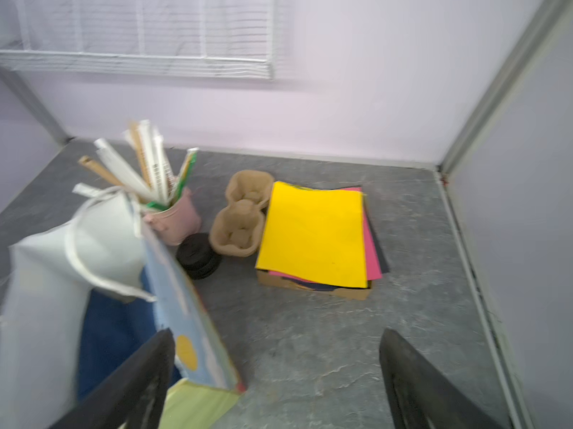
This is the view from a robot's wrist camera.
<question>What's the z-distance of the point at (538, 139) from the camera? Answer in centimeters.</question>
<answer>Its depth is about 43.3 cm.</answer>
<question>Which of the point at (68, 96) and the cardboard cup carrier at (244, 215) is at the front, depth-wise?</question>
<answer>That would be the cardboard cup carrier at (244, 215).</answer>
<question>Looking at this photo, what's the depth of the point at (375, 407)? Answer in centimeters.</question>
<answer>The camera is 38.2 cm from the point at (375, 407).</answer>
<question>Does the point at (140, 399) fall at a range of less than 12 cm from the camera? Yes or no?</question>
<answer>Yes</answer>
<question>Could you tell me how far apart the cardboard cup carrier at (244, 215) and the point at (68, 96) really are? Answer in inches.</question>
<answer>They're about 25.7 in apart.</answer>
